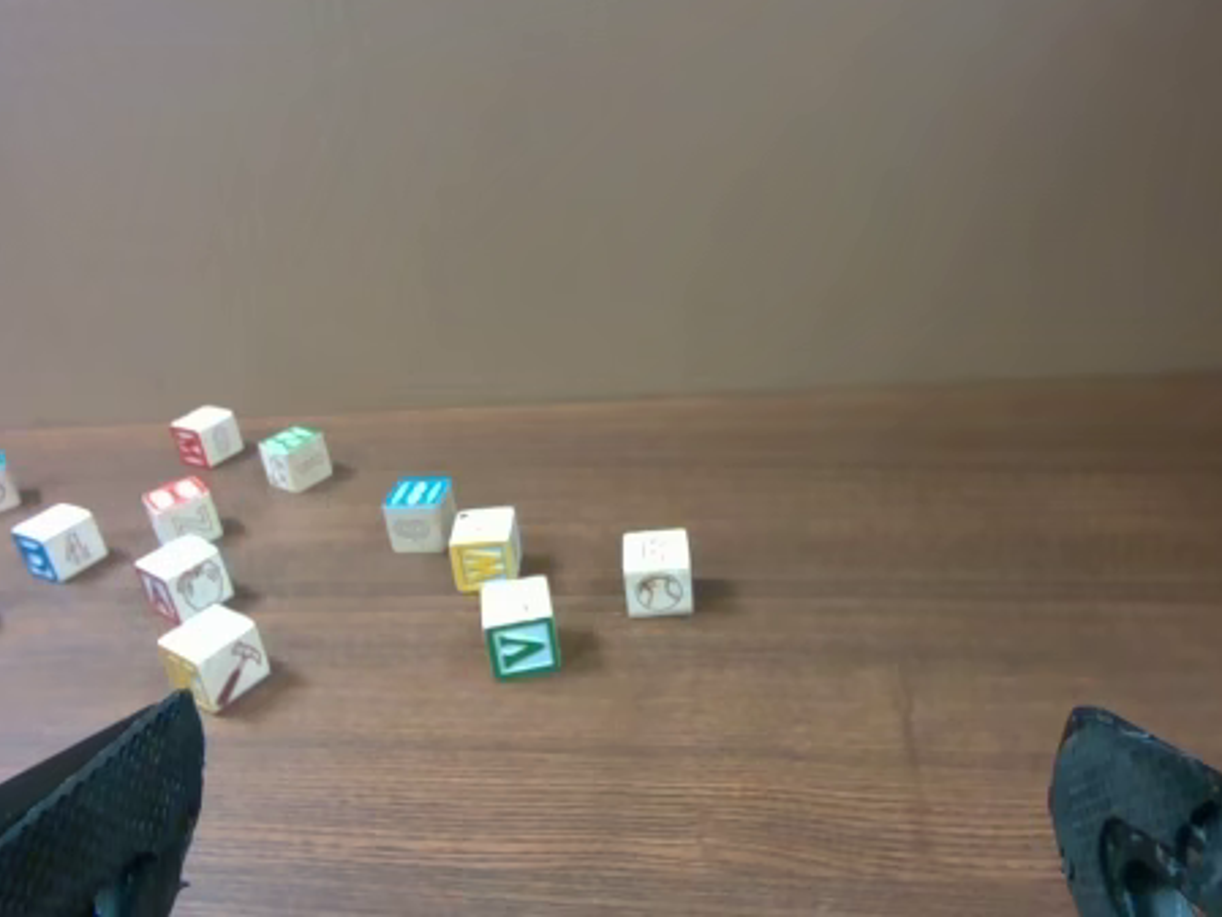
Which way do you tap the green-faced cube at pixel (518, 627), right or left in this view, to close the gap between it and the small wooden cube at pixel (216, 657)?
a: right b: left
b

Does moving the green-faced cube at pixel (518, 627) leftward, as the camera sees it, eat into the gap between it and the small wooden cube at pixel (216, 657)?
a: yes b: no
a

